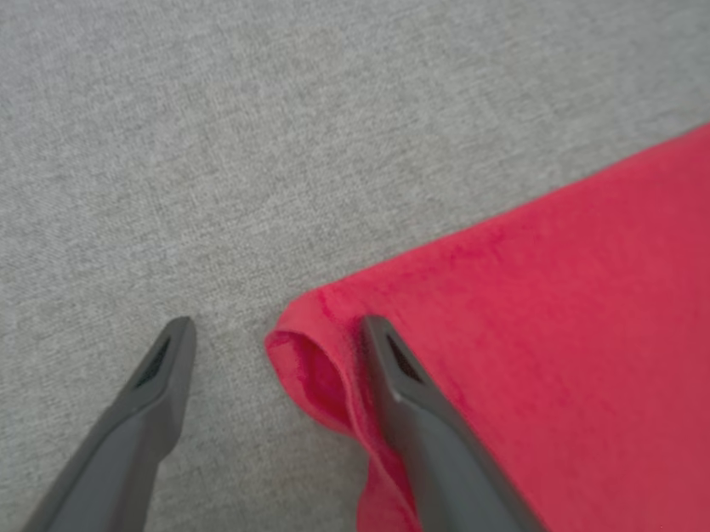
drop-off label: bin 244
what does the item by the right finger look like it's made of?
It looks like a soft fabric.
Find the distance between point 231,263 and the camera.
10.2 cm
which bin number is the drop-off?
Bin 244
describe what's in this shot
Two dark grey gripper fingers are at the folded corner of a red cloth lying on a grey woven-looking surface.
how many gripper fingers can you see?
Two
